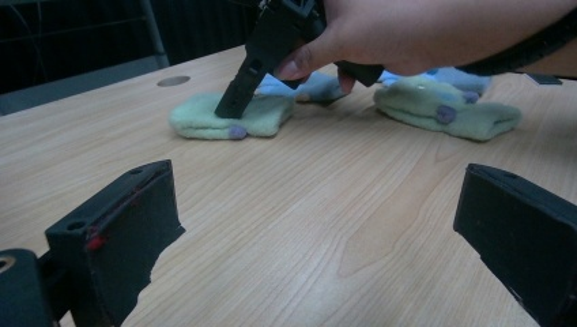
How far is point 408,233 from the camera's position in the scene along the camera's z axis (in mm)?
169

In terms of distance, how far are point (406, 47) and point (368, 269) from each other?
15.6 cm

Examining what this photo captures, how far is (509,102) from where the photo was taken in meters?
0.296

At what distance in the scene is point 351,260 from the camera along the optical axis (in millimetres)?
157

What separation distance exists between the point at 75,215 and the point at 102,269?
1.3 cm

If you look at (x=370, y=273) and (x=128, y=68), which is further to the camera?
(x=128, y=68)

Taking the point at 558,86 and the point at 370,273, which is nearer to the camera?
the point at 370,273

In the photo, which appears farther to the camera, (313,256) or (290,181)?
(290,181)

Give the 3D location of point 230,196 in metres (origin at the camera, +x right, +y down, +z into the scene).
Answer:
(-0.041, 0.023, 0.209)

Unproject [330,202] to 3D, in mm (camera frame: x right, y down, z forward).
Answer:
(27, 25, 196)

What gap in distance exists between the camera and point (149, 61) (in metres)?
1.614

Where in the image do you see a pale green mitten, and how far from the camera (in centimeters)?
(204, 117), 27.7 centimeters

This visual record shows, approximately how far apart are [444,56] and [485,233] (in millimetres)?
171

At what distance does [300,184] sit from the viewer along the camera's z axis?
215mm

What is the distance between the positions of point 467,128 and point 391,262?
0.149 metres

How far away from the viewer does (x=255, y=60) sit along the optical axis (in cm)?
23.2

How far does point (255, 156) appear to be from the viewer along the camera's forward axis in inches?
9.90

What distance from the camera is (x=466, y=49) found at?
201mm
